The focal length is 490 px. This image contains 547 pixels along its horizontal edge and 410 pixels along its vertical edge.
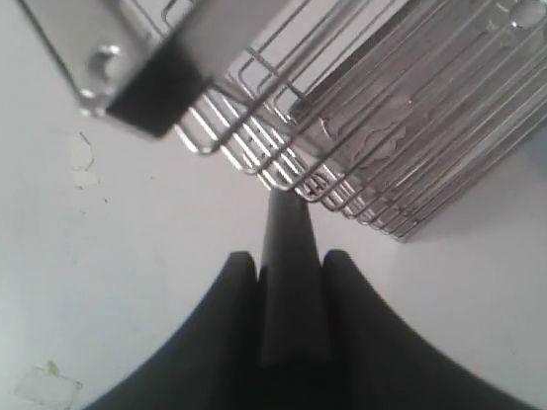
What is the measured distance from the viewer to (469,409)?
6.4 cm

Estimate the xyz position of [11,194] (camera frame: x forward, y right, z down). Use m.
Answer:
(0.416, -0.221, -0.009)

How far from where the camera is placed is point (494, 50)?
28.8cm

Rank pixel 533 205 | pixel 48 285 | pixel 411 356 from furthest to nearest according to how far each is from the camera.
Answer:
pixel 48 285
pixel 533 205
pixel 411 356

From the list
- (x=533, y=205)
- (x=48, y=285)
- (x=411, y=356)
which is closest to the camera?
(x=411, y=356)

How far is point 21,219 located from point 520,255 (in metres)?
0.363

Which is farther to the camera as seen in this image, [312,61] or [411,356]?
[312,61]

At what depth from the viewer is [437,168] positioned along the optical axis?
0.281 meters

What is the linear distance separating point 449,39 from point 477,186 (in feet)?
0.310

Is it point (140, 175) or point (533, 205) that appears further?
point (140, 175)

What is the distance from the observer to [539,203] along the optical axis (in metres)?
0.256

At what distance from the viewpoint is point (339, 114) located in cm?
31.9

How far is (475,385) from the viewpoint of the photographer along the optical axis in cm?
7.1

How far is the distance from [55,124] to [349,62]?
262 millimetres

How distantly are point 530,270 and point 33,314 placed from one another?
32.7cm

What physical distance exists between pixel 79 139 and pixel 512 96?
326 millimetres

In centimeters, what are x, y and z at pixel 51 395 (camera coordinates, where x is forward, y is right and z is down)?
(33.2, -14.6, 12.5)

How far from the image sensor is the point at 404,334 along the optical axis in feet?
0.287

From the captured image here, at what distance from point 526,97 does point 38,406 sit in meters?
0.360

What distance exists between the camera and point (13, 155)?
43.3 centimetres

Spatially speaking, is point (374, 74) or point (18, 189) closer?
point (374, 74)

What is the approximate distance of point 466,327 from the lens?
25.3cm

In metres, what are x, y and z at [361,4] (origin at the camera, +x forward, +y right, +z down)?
(0.342, 0.063, -0.143)
